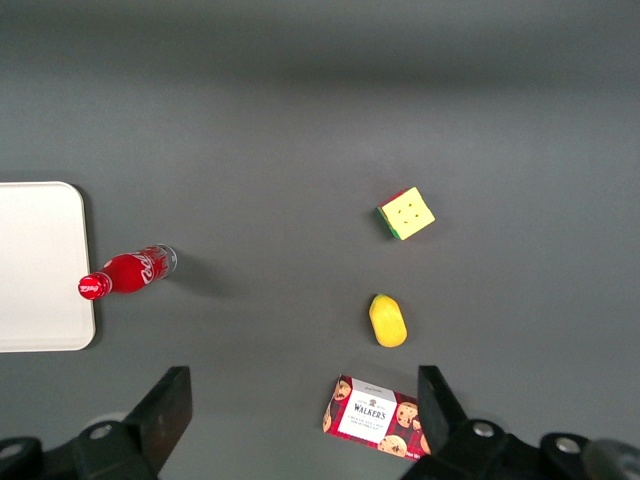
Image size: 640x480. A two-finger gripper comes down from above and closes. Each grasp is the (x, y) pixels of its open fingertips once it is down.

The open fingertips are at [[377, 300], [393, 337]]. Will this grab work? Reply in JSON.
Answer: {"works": false, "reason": "too_narrow"}

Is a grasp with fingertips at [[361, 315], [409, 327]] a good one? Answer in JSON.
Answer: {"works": true}

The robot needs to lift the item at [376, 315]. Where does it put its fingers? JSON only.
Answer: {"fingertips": [[365, 325], [405, 312]]}

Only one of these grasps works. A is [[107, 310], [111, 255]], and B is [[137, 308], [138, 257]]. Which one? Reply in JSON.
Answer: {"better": "A", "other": "misses"}

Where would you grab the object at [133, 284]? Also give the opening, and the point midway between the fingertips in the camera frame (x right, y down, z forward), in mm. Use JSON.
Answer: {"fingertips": [[109, 256], [110, 307]], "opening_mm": 61, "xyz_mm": [-252, 49, 449]}

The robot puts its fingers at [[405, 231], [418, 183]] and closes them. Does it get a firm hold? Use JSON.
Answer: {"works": false, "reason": "finger_hits_object"}

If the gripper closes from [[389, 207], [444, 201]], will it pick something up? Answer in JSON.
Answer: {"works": false, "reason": "finger_hits_object"}

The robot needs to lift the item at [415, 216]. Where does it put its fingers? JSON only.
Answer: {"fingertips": [[382, 231], [430, 206]]}

